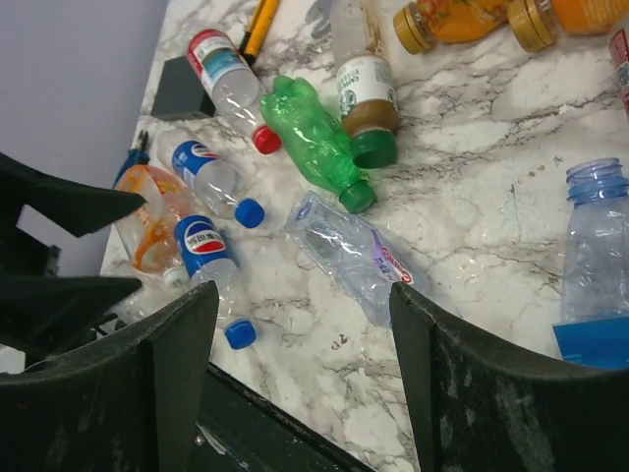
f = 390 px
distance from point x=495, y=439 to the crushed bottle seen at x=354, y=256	295 millimeters
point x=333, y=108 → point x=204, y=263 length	224 millimeters
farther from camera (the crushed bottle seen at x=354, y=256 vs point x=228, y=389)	point x=228, y=389
